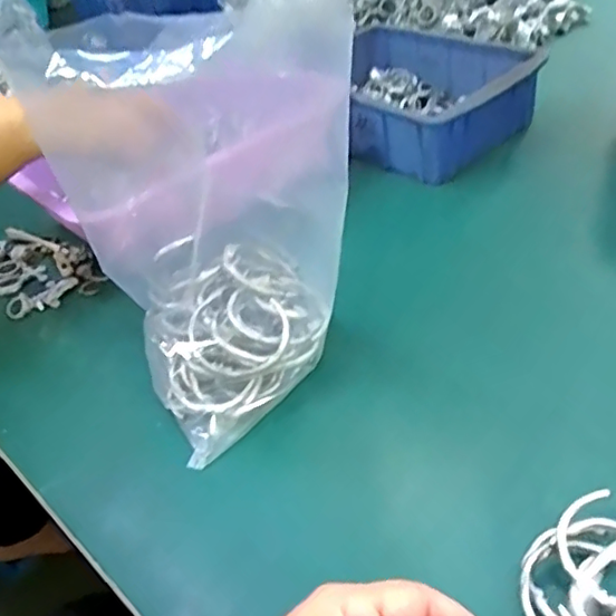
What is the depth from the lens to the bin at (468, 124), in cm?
68.9
